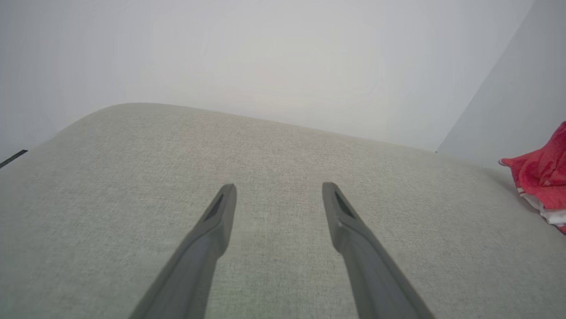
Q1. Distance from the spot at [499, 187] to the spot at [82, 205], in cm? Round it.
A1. It's about 60 centimetres.

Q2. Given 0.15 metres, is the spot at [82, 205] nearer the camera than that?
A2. no

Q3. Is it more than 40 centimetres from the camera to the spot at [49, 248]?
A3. no

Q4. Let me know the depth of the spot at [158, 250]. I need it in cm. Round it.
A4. Close to 18 centimetres.

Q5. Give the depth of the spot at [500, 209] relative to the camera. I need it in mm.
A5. Maybe 308 millimetres.

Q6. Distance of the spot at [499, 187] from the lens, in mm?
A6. 372 millimetres or so.

